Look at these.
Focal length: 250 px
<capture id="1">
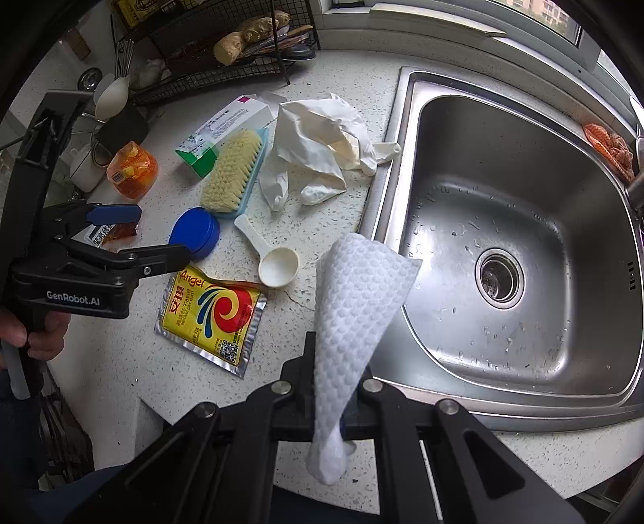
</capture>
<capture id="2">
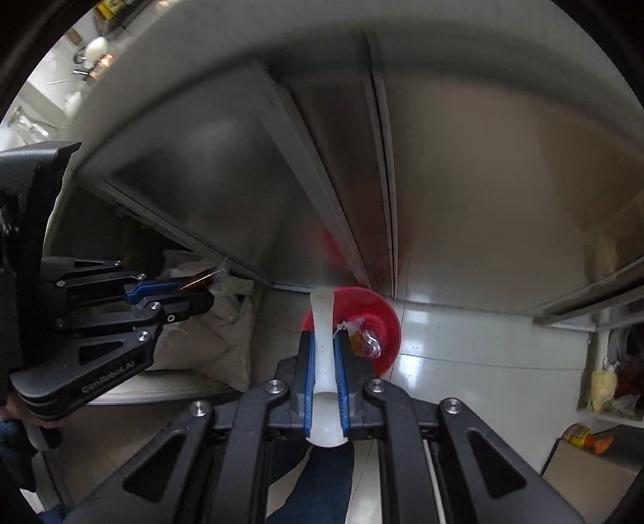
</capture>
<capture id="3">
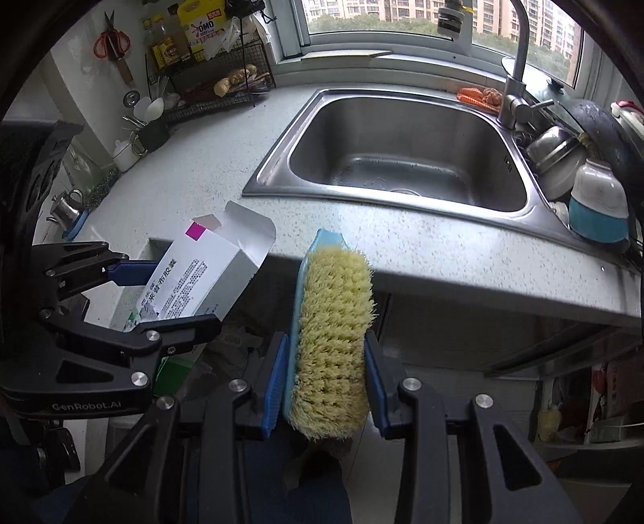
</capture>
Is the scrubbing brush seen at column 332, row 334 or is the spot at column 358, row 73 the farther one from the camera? the spot at column 358, row 73
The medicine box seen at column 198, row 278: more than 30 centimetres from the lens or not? no
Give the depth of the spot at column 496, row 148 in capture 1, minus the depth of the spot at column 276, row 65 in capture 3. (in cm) -21.3 centimetres
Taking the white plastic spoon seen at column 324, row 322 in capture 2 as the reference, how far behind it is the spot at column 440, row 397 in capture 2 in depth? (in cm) ~44.8 centimetres
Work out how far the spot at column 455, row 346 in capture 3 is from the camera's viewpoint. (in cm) ~51.9 centimetres
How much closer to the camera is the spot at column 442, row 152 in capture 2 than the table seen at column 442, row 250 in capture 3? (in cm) 9.8 centimetres
